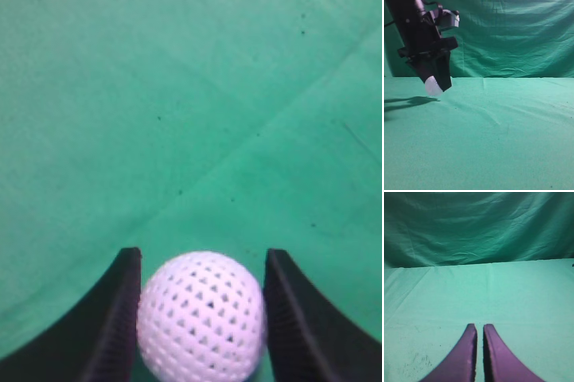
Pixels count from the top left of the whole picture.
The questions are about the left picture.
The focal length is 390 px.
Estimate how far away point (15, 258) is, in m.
0.142
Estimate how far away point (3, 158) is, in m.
0.142
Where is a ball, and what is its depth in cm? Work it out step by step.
Pixel: (201, 316)
Edges: (137, 316), (264, 316)
Apparent span = 264 - 137 = 127 px
Real span: about 3.3 cm
Depth = focal length * real span / apparent span = 390 * 3.3 / 127 = 10.1 cm
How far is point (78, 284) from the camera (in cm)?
14.4
